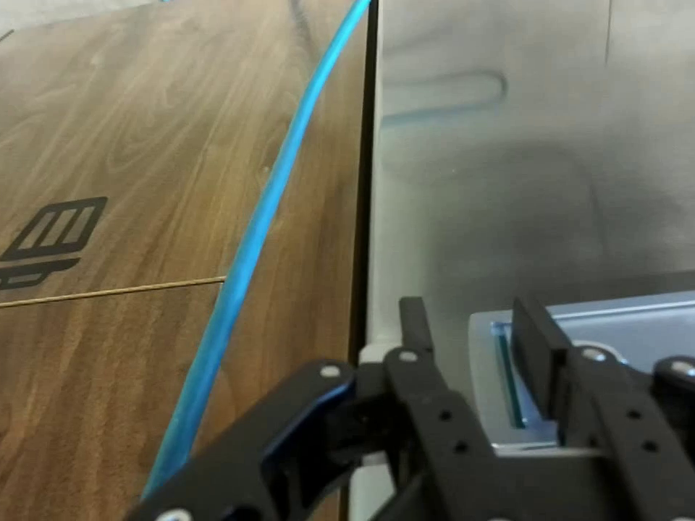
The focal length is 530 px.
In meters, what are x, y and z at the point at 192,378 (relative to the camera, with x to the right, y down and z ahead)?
(-0.049, 0.038, 0.172)

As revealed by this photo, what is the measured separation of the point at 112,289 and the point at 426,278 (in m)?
0.168

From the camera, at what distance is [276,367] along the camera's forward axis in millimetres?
222

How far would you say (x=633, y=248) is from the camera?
200 millimetres

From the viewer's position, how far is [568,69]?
31.8 cm

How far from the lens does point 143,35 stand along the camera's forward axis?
1.946 feet

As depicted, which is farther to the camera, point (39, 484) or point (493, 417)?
point (39, 484)

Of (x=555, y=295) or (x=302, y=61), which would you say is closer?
(x=555, y=295)

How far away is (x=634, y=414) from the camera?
94 mm

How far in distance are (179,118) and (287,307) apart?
239 millimetres

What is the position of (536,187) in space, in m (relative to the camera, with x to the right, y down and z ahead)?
(0.087, -0.034, 0.240)

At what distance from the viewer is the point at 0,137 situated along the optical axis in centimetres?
46.3

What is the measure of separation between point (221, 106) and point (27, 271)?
0.608 ft

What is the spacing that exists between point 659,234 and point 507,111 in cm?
12.4

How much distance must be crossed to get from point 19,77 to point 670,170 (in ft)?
2.013

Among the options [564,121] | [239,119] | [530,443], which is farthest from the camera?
[239,119]

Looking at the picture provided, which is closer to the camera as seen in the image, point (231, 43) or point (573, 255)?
point (573, 255)

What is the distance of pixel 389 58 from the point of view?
39.4 centimetres

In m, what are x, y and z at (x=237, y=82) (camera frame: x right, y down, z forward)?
(-0.090, -0.147, 0.444)

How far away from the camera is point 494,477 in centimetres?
7.7

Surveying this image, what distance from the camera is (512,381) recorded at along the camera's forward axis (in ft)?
0.541

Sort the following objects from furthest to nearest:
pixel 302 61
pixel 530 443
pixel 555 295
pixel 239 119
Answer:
pixel 302 61
pixel 239 119
pixel 555 295
pixel 530 443

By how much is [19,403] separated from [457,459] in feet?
0.735
